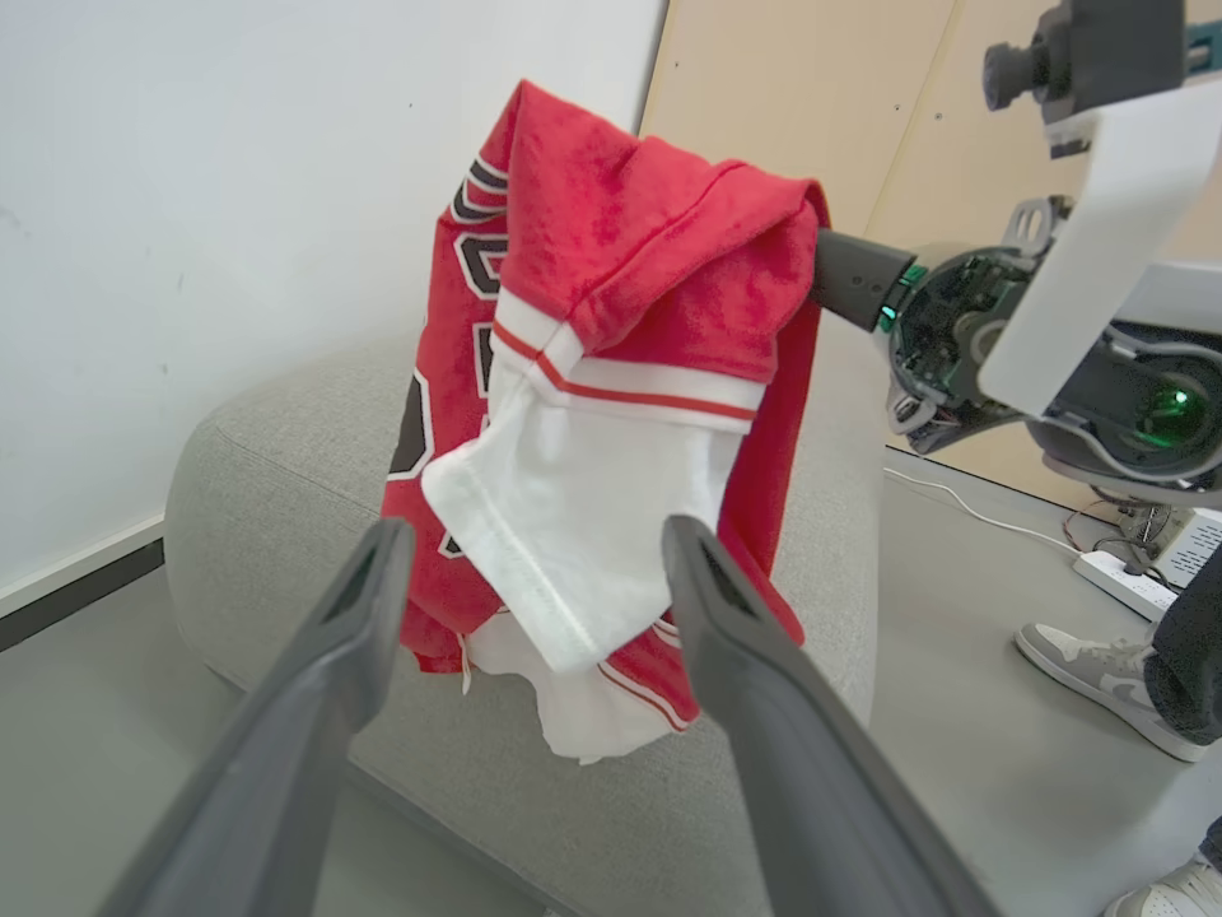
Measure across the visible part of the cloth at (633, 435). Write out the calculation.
True size: about 14.3 cm
Endpoints: (408, 392), (789, 466)
Size in pixels = sqrt((789 - 408)^2 + (466 - 392)^2) = 388 px
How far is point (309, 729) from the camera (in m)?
0.072
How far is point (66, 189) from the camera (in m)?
0.535
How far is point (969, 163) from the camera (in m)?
1.237
